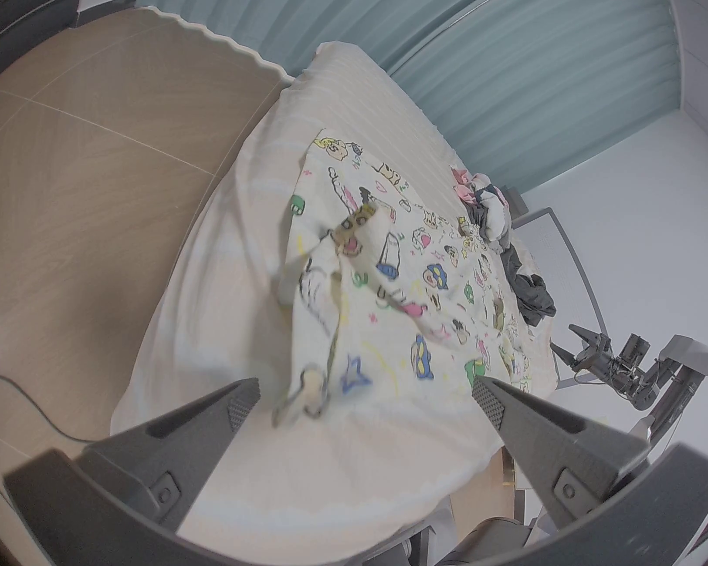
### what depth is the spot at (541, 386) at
Its depth is about 681 millimeters.

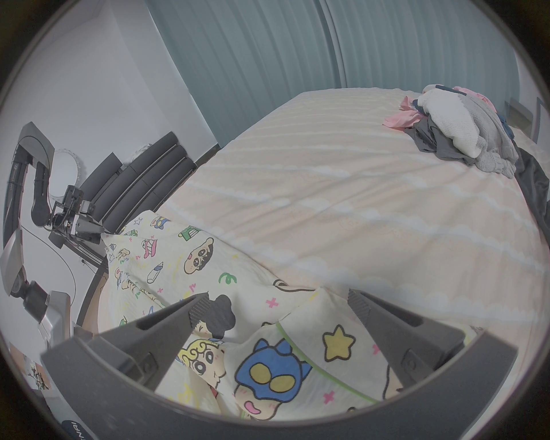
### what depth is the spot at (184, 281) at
Its depth is about 148 millimeters.

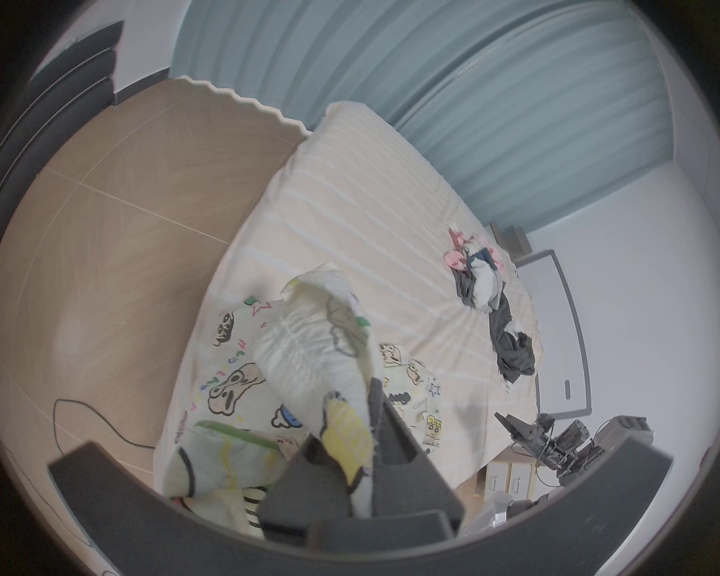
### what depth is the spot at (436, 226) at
Its depth is about 678 millimeters.

